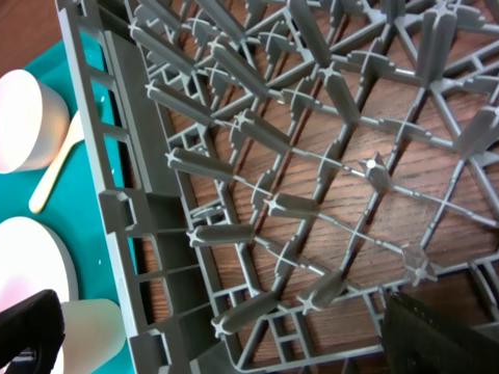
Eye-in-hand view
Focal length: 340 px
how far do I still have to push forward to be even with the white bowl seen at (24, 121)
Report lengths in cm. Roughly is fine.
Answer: Approx. 31cm.
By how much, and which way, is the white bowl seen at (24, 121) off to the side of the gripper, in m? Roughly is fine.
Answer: Should be 0.23m left.
